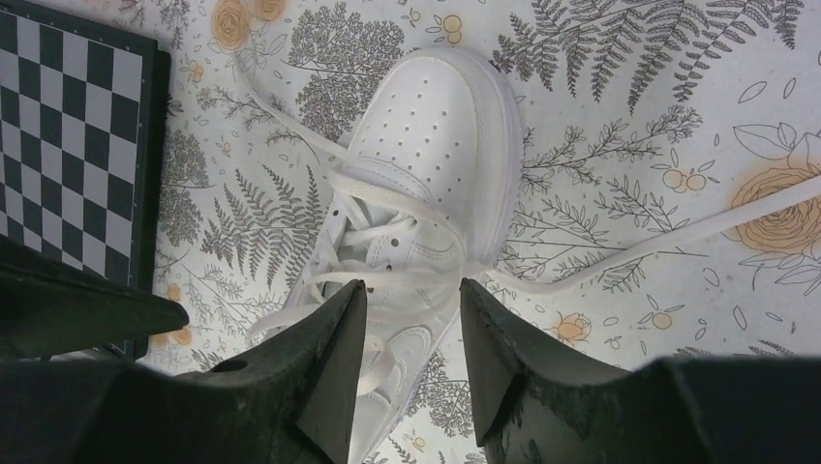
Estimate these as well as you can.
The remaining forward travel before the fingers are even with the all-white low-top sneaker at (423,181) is 6.9 centimeters.
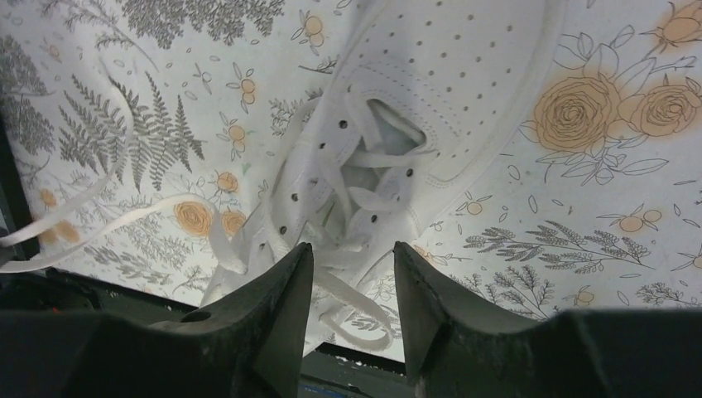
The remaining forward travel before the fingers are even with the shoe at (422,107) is 4.2 centimeters.
